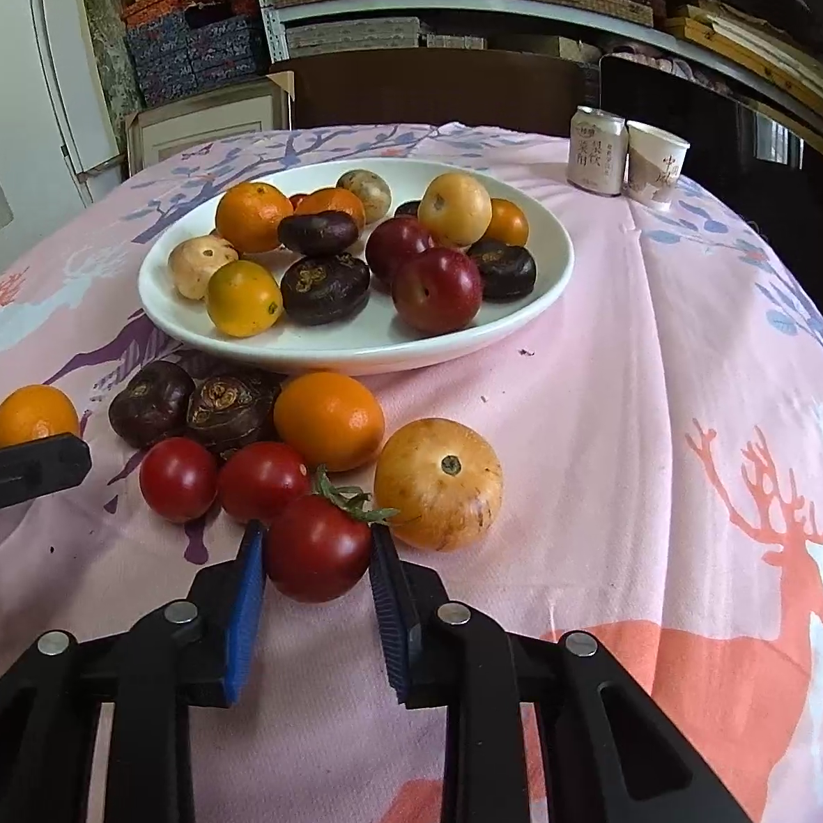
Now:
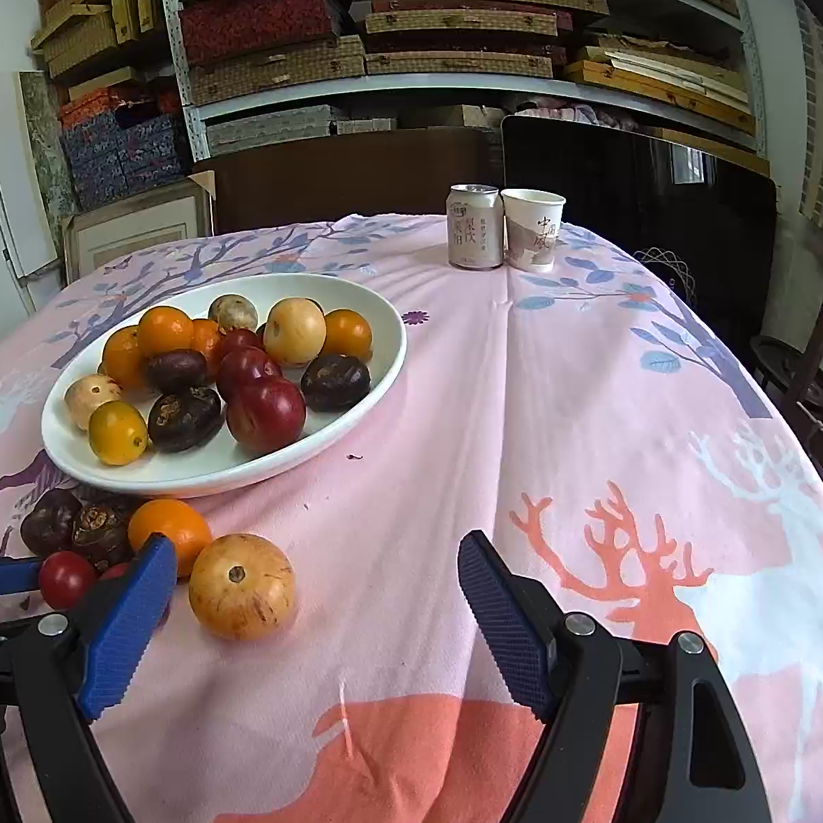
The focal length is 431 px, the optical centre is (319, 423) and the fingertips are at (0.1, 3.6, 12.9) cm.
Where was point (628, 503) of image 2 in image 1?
[770, 451]
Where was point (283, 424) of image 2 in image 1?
[464, 301]
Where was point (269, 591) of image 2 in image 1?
[489, 490]
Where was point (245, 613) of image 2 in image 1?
[465, 514]
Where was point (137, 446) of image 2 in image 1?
[271, 313]
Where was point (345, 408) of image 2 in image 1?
[516, 298]
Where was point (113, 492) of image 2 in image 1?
[244, 365]
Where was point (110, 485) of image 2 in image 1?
[244, 354]
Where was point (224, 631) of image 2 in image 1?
[427, 536]
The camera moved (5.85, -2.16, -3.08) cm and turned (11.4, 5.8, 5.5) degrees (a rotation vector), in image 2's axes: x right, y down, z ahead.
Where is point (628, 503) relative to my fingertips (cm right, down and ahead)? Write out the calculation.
In image 1: (770, 451)
Lens distortion: too large to triangulate
Depth ~ 16.9 cm
Right of the camera ~ 15.2 cm
Down from the camera ~ 3.9 cm
Offset = (right, down, depth) - fingertips = (15.2, 3.9, 16.9) - (0.1, 3.6, 12.9) = (15.1, 0.3, 4.0) cm
Would the fingertips close on that exact spot? no
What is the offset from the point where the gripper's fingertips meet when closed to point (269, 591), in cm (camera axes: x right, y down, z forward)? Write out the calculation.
In image 1: (489, 490)
Lens distortion: small
With the camera's turn undone = (489, 490) rotated by (-11.4, -5.8, -5.5) degrees = (457, 563)
Shift in x = 457 - 269 = 188 px
Pixels from centre = 457 - 319 = 138 px
Depth = (focal length * move right - pixels from centre * move ahead) / shift = (431 * 5.85 - 138 * (-3.08)) / 188 = (2521.35 - (-425.04)) / 188 = 2946.39 / 188 = 15.7 cm
Right of the camera ~ -1.9 cm
Down from the camera ~ 6.5 cm
Offset = (right, down, depth) - fingertips = (-1.9, 6.5, 15.7) - (0.1, 3.6, 12.9) = (-2.0, 2.9, 2.8) cm
Would the fingertips close on that exact spot? no
